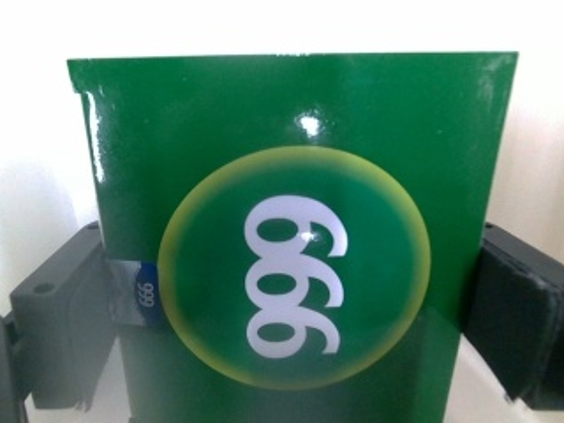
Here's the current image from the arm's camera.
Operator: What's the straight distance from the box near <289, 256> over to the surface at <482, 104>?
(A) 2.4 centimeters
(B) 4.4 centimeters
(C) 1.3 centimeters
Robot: B
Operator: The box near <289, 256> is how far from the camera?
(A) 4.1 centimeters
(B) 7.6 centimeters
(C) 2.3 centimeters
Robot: B
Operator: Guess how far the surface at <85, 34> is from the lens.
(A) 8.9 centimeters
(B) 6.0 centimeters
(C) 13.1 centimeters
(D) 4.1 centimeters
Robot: C
